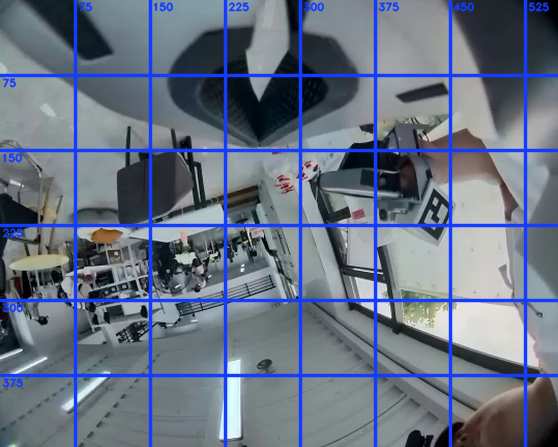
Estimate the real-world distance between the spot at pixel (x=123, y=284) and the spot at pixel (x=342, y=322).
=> 14.1 ft.
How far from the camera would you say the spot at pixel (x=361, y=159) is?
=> 0.7 ft.
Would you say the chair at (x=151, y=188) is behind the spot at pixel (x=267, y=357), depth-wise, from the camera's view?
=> No.
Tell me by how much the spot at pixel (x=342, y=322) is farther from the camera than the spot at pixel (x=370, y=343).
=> 1.9 ft.
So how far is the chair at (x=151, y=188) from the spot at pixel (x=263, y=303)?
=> 14.4 ft.
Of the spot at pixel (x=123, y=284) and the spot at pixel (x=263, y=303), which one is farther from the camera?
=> The spot at pixel (x=263, y=303).
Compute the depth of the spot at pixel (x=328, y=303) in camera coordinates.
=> 8.0 ft.
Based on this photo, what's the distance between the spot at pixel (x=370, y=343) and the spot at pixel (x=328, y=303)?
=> 3.2 ft.
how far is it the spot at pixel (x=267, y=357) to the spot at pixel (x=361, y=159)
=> 9.7 ft.
